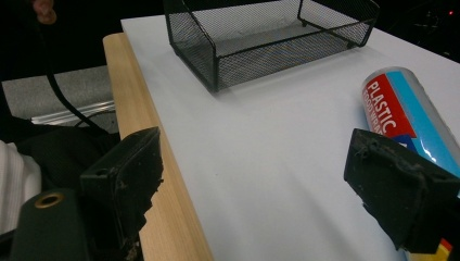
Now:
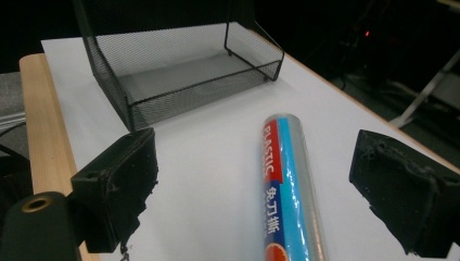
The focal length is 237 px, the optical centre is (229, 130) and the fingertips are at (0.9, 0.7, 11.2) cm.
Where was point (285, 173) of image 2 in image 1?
[416, 126]
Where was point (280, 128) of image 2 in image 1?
[393, 81]
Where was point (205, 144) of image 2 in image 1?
[293, 106]
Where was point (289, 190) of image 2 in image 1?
[423, 146]
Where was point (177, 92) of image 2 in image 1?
[263, 48]
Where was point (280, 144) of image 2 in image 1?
[398, 96]
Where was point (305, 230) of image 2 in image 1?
out of view
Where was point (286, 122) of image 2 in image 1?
[401, 74]
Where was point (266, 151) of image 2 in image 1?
[377, 108]
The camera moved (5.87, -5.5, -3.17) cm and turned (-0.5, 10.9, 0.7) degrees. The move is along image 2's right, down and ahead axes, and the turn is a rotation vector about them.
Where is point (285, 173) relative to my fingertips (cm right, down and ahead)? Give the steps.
Match in image 1: (416, 126)
Lens distortion: small
With the camera's turn undone = (416, 126) rotated by (0.5, -10.9, -0.7) degrees = (352, 123)
Disparity in x = 352 - 285 = 67 px
Pixels from centre = 352 - 229 = 123 px
Depth = (focal length * move right - pixels from centre * move ahead) / disparity = (237 * 5.87 - 123 * (-3.17)) / 67 = (1391.19 - (-389.91)) / 67 = 1781.1 / 67 = 26.6 cm
Right of the camera = (x - centre x) * depth / focal length = (285 - 229) * 26.6 / 237 = 6.3 cm
Down from the camera = (y - centre y) * depth / focal length = (173 - 130) * 26.6 / 237 = 4.8 cm
Offset = (right, down, depth) - fingertips = (6.3, 4.8, 26.6) - (0.9, 0.7, 11.2) = (5.4, 4.1, 15.4) cm
Between the fingers? no
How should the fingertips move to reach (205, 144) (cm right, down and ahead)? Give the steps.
Match in image 1: (293, 106)
Lens distortion: small
With the camera's turn undone = (293, 106) rotated by (0.5, -10.9, -0.7) degrees = (246, 104)
Disparity in x = 246 - 205 = 41 px
Pixels from centre = 246 - 229 = 17 px
Depth = (focal length * move right - pixels from centre * move ahead) / disparity = (237 * 5.87 - 17 * (-3.17)) / 41 = (1391.19 - (-53.89)) / 41 = 1445.08 / 41 = 35.2 cm
Right of the camera = (x - centre x) * depth / focal length = (205 - 229) * 35.2 / 237 = -3.6 cm
Down from the camera = (y - centre y) * depth / focal length = (144 - 130) * 35.2 / 237 = 2.1 cm
Offset = (right, down, depth) - fingertips = (-3.6, 2.1, 35.2) - (0.9, 0.7, 11.2) = (-4.5, 1.4, 24.0) cm
Between the fingers? no
